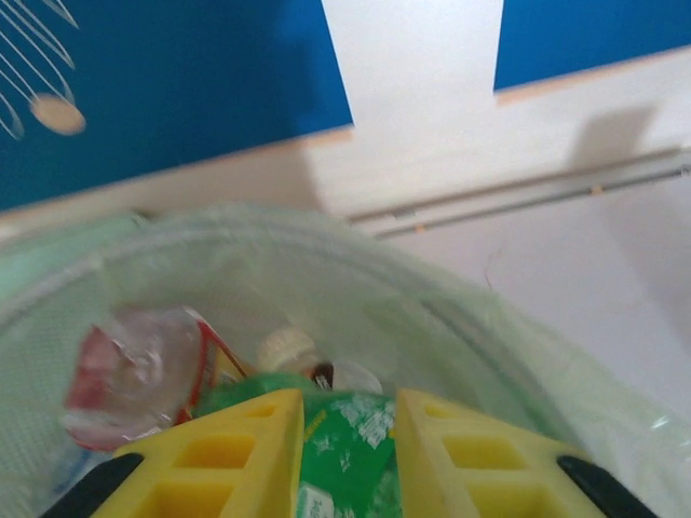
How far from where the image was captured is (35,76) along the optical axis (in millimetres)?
304

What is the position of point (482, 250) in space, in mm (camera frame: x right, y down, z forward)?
(144, -8, 441)

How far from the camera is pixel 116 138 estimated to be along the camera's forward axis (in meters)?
0.36

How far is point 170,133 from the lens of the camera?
36.4 centimetres

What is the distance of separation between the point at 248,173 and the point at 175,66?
0.421ft

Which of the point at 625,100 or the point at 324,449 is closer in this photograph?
the point at 324,449

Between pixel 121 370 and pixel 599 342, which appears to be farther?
pixel 599 342

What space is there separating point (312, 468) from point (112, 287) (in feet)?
0.38

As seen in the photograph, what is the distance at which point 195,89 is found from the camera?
32.9 centimetres

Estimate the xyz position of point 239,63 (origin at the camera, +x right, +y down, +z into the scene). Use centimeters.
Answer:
(-7.8, -14.6, 31.4)

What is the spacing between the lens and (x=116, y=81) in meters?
0.32

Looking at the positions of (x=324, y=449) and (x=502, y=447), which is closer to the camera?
(x=502, y=447)

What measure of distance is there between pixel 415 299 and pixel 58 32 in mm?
304

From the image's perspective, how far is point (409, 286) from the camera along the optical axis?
0.436 feet

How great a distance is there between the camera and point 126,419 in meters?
0.16

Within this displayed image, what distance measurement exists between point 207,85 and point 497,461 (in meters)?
0.33

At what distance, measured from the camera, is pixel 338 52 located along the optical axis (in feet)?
1.03

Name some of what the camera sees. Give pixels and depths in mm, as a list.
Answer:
- red label (131, 378): 171 mm
